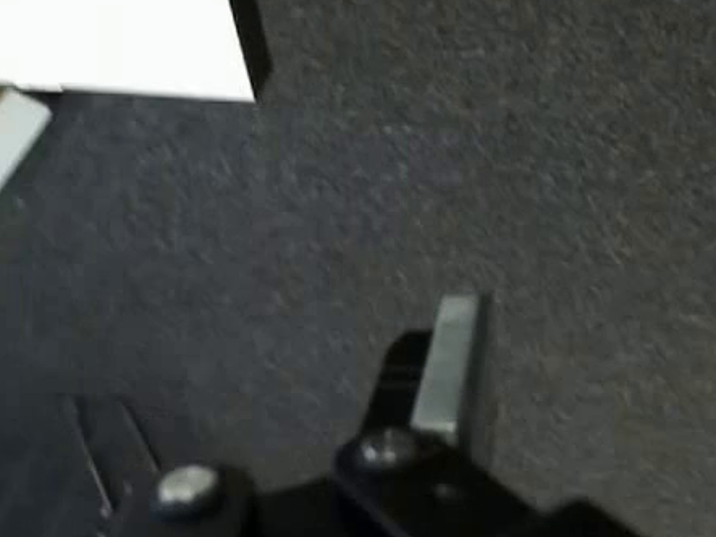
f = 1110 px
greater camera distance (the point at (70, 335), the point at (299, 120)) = point at (70, 335)
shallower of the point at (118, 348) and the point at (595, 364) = point at (595, 364)
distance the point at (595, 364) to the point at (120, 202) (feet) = 2.6
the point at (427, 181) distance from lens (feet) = 5.2
